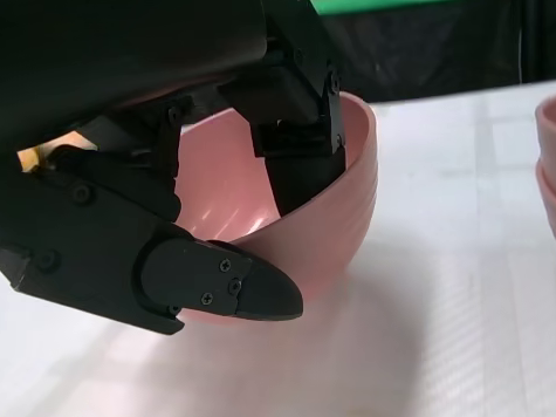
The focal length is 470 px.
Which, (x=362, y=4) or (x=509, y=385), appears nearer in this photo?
(x=509, y=385)

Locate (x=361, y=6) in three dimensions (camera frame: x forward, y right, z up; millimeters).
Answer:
(661, 122, 296)

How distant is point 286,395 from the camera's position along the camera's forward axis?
17.4 cm

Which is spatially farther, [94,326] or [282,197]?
[94,326]

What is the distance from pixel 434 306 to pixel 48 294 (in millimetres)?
157

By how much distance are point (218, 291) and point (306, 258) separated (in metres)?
0.036

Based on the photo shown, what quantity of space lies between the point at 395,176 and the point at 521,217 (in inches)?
3.79

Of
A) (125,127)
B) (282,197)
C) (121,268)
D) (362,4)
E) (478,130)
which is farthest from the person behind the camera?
(362,4)

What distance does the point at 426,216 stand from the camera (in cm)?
26.4

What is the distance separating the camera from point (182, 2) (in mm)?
72

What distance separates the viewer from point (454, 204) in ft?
0.878

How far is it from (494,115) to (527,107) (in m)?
0.028

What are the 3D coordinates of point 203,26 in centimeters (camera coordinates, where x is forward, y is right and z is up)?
(7.6, -1.3, 3.1)

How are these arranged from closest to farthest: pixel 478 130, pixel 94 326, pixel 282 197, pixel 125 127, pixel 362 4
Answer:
pixel 125 127 → pixel 282 197 → pixel 94 326 → pixel 478 130 → pixel 362 4

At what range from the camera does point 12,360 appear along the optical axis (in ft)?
0.764

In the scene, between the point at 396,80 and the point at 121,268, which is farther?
the point at 396,80

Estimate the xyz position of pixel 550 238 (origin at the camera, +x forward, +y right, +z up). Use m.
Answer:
(0.218, 0.128, -0.014)

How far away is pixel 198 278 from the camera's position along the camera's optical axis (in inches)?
4.25

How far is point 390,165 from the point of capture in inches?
13.26

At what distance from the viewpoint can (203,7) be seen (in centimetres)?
7.6

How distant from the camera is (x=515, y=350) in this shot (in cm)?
16.7

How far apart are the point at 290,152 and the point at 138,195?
4.5 cm

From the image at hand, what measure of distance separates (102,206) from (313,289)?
0.081 meters
